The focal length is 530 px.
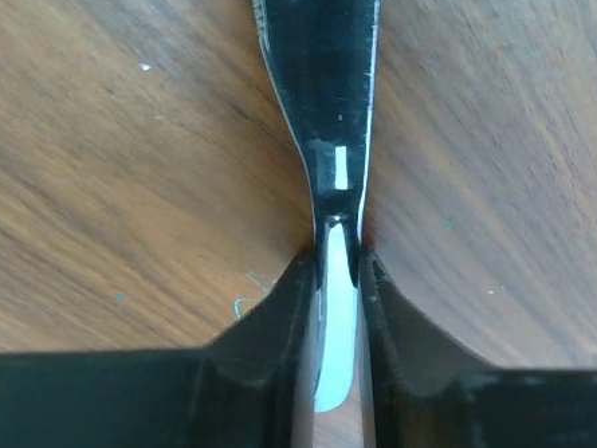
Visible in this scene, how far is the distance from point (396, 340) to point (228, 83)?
6.2 centimetres

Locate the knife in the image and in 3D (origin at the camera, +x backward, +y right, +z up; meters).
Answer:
(321,26), at (-0.093, 0.004, 0.036)

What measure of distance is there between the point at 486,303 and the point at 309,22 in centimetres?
11.1

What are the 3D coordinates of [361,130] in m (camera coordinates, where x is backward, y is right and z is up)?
(-0.109, 0.013, 0.020)

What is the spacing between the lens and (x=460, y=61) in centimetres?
10.3

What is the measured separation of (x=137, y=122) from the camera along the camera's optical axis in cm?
11.7

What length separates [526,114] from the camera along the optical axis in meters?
0.112

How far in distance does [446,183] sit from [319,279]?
42mm

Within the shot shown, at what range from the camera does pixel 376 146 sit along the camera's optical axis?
0.393ft

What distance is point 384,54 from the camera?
103mm

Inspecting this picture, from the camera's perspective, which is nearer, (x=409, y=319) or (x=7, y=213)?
(x=409, y=319)

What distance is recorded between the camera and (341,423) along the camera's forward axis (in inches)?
9.14

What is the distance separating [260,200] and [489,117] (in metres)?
0.058

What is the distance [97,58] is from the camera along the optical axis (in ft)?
0.348

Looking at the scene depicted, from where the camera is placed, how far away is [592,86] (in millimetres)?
106

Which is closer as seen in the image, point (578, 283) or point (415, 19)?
point (415, 19)

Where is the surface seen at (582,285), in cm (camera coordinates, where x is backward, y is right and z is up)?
(-15.6, 8.7, -1.9)

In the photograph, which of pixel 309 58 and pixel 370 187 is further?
pixel 370 187
